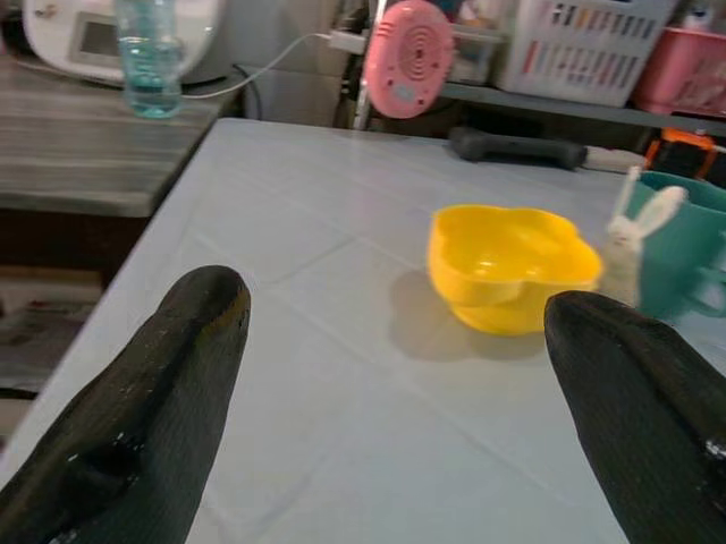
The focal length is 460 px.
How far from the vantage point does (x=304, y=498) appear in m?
0.18

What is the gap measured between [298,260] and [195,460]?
11.01 inches

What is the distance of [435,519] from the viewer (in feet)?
0.60

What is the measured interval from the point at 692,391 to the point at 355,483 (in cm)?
15.6

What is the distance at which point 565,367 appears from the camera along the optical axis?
0.09 m

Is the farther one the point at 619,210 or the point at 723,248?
the point at 619,210

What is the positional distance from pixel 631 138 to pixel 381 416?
0.87 meters

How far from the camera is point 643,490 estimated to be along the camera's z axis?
68mm

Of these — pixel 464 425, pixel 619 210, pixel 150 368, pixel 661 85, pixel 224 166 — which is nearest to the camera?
pixel 150 368

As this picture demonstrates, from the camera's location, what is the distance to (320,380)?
24.1cm

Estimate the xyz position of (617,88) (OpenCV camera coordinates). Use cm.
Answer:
(40.6, -29.0, 72.7)

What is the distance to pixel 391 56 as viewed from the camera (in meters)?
0.61

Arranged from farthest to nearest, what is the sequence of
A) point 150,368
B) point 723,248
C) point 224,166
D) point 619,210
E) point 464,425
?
point 224,166
point 619,210
point 723,248
point 464,425
point 150,368

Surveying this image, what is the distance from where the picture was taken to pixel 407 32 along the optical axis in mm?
608

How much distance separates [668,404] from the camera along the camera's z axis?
0.06 meters

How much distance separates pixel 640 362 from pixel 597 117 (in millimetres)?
799

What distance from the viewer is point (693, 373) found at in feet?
0.21

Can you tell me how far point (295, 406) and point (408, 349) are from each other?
0.263ft

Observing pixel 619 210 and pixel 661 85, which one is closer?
pixel 619 210

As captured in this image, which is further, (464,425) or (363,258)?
(363,258)

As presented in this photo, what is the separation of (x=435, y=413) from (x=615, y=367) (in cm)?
16.7

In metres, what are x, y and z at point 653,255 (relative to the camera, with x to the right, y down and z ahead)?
(0.196, -0.010, 0.307)

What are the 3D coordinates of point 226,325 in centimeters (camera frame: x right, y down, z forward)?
(-2.5, 1.0, 8.3)
